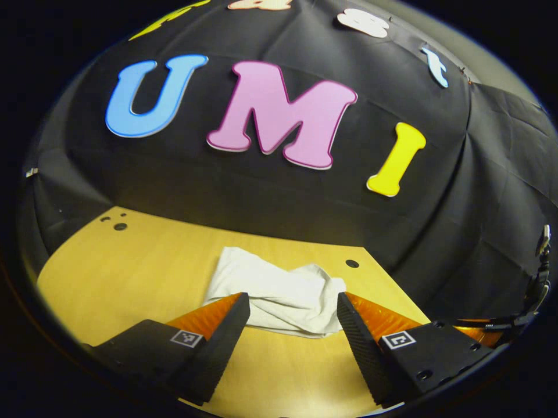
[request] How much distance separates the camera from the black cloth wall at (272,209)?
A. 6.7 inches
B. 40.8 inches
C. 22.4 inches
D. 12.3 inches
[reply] C.
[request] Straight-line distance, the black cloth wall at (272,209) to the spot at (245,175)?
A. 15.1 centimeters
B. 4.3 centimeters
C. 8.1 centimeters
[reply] A.
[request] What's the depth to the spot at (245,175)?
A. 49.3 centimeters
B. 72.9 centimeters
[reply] A.
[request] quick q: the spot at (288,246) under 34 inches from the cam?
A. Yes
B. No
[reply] A.
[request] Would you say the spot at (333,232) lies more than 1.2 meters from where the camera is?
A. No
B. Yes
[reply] A.
